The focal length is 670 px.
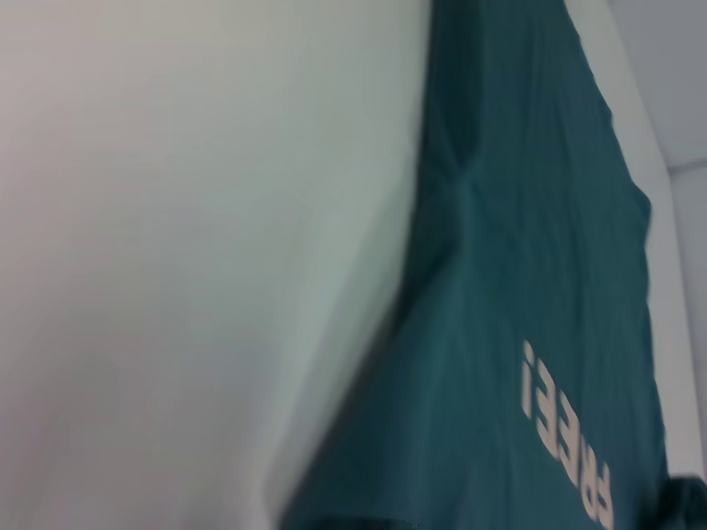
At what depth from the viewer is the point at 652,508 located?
57.4cm

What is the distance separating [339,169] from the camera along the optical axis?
10.32 inches

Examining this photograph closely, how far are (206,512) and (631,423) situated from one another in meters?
0.506

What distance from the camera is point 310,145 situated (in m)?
0.248

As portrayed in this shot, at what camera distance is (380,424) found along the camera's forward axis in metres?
0.225

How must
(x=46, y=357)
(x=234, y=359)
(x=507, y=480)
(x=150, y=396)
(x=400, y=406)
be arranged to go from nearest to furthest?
1. (x=46, y=357)
2. (x=150, y=396)
3. (x=234, y=359)
4. (x=400, y=406)
5. (x=507, y=480)

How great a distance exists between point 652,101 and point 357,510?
1.085 m

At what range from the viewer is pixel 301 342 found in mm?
219

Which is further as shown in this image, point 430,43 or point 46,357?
point 430,43

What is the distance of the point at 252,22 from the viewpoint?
0.232 metres

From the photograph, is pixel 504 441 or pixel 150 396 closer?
pixel 150 396

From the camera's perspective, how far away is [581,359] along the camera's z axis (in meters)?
0.494

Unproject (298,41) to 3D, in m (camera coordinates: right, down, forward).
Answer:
(-0.018, -0.086, 0.256)

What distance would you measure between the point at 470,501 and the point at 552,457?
130 mm

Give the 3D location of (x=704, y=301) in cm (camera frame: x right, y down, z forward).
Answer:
(56.1, 5.1, 106.5)

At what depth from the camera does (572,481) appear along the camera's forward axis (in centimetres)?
42.2

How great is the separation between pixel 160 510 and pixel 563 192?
465 millimetres

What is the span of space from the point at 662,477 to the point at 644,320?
0.556 feet

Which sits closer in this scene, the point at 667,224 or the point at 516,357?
the point at 516,357

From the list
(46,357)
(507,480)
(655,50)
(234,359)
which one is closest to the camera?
(46,357)

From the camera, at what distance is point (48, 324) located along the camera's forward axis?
0.476ft

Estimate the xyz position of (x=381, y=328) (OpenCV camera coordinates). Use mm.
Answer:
(14, 23, 266)

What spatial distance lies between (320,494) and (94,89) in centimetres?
13.2
